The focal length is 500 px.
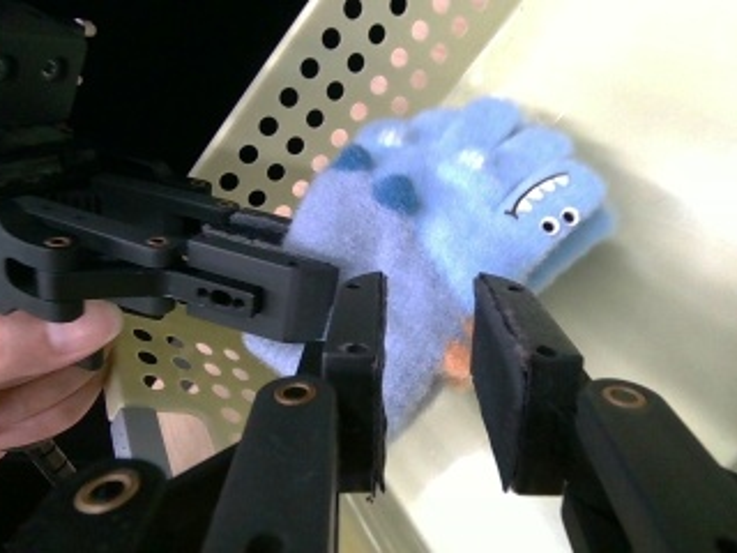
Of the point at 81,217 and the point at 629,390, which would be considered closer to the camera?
the point at 629,390

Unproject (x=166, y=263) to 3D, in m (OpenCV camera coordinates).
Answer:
(-0.052, -0.003, 0.131)

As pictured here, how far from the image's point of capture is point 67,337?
5.75 inches

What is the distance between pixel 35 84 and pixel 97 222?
0.194 ft

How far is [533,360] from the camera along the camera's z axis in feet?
0.22

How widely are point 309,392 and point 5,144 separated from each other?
146 mm

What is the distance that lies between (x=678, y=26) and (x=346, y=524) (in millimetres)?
227

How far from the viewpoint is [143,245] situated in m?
0.13

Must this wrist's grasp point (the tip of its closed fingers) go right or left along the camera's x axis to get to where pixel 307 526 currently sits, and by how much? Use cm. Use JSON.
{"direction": "left", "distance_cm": 1.7}

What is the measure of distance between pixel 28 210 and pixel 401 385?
4.43 inches

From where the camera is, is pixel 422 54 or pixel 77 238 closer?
pixel 77 238

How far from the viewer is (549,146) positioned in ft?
0.51

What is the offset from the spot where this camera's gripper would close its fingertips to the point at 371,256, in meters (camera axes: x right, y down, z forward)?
(-0.010, -0.014, 0.030)

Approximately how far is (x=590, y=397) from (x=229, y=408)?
7.28 inches

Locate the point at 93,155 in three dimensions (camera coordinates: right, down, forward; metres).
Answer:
(-0.097, -0.043, 0.178)

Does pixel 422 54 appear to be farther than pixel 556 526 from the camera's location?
Yes

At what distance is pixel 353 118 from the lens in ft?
0.77

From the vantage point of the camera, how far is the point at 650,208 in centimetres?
16.7

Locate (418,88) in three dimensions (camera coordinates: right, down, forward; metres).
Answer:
(0.024, -0.091, 0.241)

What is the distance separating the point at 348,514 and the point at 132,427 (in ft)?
0.29

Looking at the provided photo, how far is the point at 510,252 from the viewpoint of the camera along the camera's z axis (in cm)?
14.2

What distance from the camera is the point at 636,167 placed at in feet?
0.57

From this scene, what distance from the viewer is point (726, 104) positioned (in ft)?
0.53

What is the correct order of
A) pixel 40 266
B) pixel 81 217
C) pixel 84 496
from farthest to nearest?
pixel 81 217 > pixel 40 266 > pixel 84 496

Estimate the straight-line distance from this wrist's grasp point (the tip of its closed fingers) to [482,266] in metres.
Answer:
0.04

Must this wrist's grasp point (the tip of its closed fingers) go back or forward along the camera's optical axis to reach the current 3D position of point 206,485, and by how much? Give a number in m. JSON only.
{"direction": "back", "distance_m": 0.049}

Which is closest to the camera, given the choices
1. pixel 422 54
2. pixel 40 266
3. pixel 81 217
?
pixel 40 266
